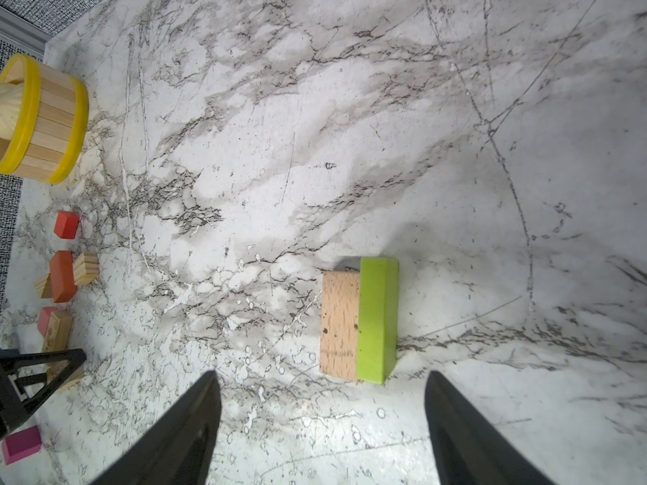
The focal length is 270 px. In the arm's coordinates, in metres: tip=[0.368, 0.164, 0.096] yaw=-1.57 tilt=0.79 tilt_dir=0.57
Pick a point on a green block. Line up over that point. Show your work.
Green block: at (377, 317)
Spot straight below the gripper: (370, 353)
Offset right in the image ≈ 0.005 m
Offset up in the image ≈ 0.018 m
Image right, in the arm's axes = (cos(yaw), sin(yaw)) = (cos(-1.57), sin(-1.57)) = (0.001, -1.000)
Image up, in the arm's axes = (-sin(yaw), cos(yaw)) = (1.000, 0.001)
Move = offset right × image right + offset up × image up = 0.005 × (0.001, -1.000) + 0.018 × (1.000, 0.001) = (0.018, -0.005) m
New position = tip + move = (0.368, 0.164) + (0.018, -0.005) = (0.386, 0.159) m
Length of the move = √(0.018² + (-0.005)²) = 0.019 m
Already lined up (within 0.02 m)? 0.019 < 0.02, so yes
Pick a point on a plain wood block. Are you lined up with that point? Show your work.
Plain wood block: at (339, 281)
Spot straight below the gripper: (370, 353)
Offset right in the image ≈ -0.023 m
Offset up in the image ≈ 0.035 m
Image right, in the arm's axes = (cos(yaw), sin(yaw)) = (cos(-1.57), sin(-1.57)) = (0.001, -1.000)
Image up, in the arm's axes = (-sin(yaw), cos(yaw)) = (1.000, 0.001)
Move = offset right × image right + offset up × image up = -0.023 × (0.001, -1.000) + 0.035 × (1.000, 0.001) = (0.035, 0.023) m
New position = tip + move = (0.368, 0.164) + (0.035, 0.023) = (0.403, 0.187) m
Length of the move = √(0.035² + 0.023²) = 0.042 m
Lined up (within 0.02 m)? 0.042 ≥ 0.02, so no
